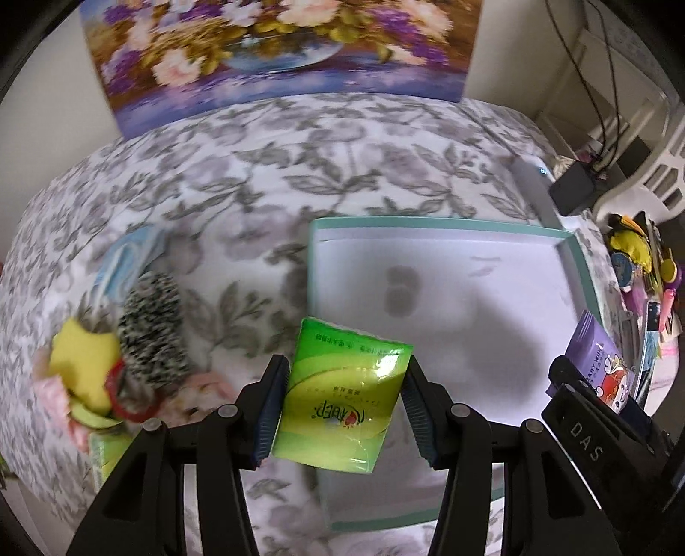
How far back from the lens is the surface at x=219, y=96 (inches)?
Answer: 11 in or so.
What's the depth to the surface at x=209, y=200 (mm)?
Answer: Looks like 239 mm.
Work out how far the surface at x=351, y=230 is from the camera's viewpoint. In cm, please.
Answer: Approximately 21 cm.
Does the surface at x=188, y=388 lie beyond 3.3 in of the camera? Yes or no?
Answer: yes
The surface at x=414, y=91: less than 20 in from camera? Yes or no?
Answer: yes
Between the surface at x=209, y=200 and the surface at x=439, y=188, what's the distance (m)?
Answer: Looks like 0.25 m.
